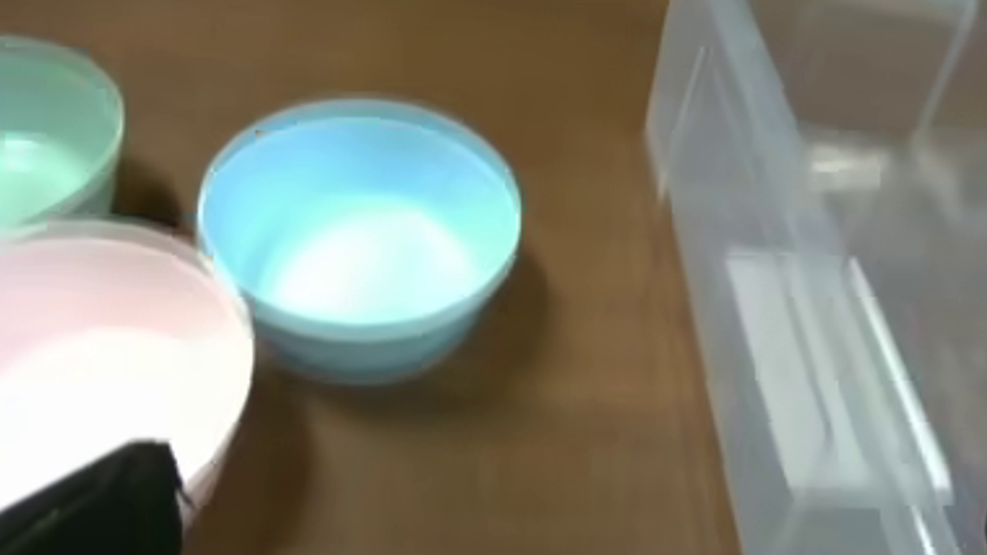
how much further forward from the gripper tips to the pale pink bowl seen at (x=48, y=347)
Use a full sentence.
In the gripper's forward direction, the gap from the tips to the pale pink bowl seen at (x=48, y=347) measures 16.4 cm.
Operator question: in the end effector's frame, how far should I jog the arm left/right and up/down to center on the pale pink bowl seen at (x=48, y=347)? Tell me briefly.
The gripper should go 18.7 cm left and 10.6 cm down.
